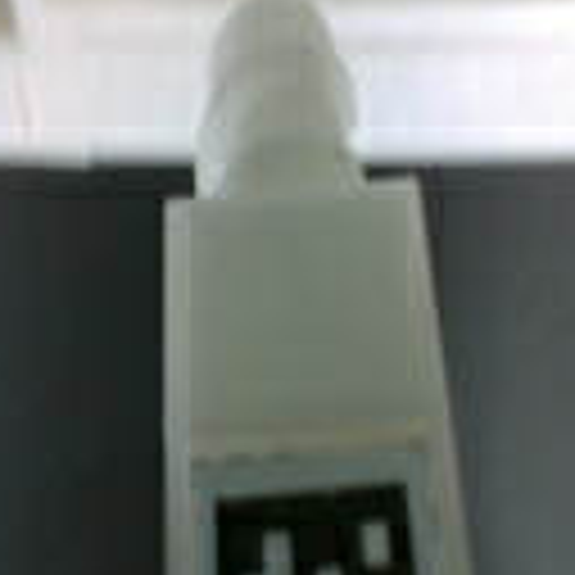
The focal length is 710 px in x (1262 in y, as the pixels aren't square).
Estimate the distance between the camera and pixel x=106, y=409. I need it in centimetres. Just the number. 22.4
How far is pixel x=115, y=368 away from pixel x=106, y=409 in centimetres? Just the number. 1.2
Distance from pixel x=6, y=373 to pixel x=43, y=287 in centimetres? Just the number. 2.6
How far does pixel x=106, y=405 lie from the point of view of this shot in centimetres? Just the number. 22.4
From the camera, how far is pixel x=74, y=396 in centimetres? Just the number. 22.1
